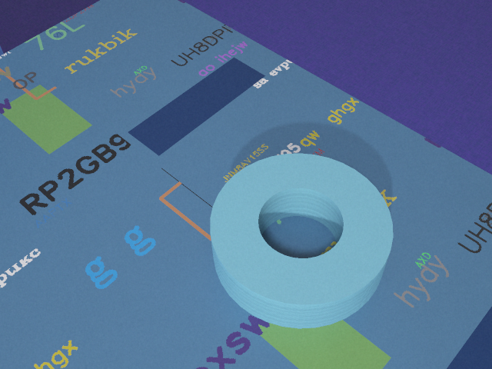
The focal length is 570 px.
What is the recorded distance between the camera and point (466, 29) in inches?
65.94

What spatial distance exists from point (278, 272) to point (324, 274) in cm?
1.6

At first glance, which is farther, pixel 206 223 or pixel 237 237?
pixel 206 223

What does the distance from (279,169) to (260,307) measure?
57 millimetres

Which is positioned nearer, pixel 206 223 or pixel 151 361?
pixel 151 361

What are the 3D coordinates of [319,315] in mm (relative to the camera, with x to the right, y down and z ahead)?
(26, 46, 202)

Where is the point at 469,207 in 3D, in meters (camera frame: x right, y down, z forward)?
(0.094, 0.010, 0.242)

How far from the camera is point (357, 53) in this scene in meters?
1.618

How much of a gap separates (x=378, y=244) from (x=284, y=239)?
41mm

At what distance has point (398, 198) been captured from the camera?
246 mm

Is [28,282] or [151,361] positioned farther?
[28,282]

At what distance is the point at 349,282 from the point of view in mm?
200

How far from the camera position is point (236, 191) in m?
0.226

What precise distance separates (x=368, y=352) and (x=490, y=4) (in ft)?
5.913

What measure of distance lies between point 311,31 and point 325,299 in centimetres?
157.3

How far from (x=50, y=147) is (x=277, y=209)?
11.3 centimetres

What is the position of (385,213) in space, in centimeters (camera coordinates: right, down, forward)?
(5.3, 1.1, 21.8)

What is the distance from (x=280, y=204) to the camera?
0.232 m

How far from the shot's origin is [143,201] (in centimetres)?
24.8

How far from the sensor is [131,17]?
33.0 cm

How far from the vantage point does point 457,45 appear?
1630mm
